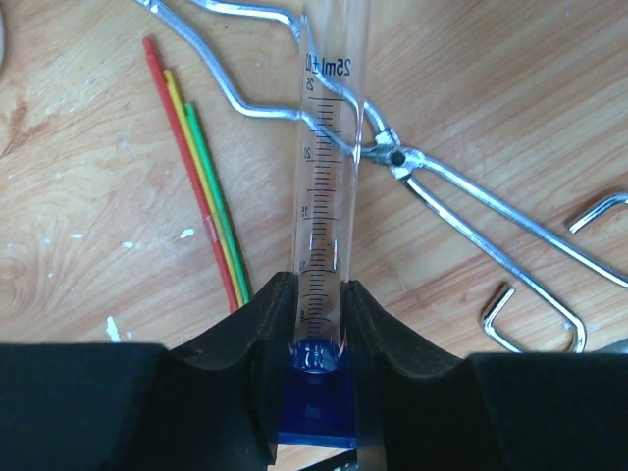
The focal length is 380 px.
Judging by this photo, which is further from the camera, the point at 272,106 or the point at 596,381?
the point at 272,106

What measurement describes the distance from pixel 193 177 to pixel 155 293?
5.7 cm

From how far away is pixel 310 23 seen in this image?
0.395 ft

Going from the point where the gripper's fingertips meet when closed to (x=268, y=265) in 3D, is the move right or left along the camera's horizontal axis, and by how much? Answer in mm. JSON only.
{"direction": "left", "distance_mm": 20}

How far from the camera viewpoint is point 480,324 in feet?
0.536

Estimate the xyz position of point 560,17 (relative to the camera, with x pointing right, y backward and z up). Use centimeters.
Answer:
(7.6, -11.9, 7.0)

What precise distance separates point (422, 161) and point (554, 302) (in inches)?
3.29

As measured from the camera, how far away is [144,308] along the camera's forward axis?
169mm

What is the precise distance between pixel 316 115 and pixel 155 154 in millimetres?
62

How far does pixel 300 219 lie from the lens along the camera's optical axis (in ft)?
0.470

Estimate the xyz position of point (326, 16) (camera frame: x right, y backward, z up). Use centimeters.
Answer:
(0.2, -12.0, 7.0)

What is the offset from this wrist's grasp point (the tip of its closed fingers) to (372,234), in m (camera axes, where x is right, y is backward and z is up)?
(0.021, 0.000, 0.020)

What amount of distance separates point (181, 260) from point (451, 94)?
12.1 centimetres

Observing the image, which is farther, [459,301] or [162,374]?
[459,301]

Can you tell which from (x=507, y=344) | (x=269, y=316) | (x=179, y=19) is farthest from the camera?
(x=507, y=344)

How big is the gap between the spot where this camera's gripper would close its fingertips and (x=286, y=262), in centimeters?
1.7

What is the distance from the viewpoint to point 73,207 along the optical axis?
5.98 inches

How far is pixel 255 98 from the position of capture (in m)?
0.133

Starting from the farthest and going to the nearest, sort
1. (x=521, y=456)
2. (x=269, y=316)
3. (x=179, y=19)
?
(x=179, y=19), (x=269, y=316), (x=521, y=456)

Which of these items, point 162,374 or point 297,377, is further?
point 297,377

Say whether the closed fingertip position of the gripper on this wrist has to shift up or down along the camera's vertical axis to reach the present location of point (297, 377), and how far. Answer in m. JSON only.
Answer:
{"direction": "down", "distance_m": 0.028}

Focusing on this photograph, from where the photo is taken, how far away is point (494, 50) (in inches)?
4.87

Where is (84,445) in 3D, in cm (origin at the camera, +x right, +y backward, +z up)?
(-1.8, -2.9, -1.6)

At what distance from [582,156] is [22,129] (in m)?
0.204

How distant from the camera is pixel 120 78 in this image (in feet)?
0.435

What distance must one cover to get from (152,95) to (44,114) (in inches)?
1.65

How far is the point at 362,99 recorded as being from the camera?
0.130 m
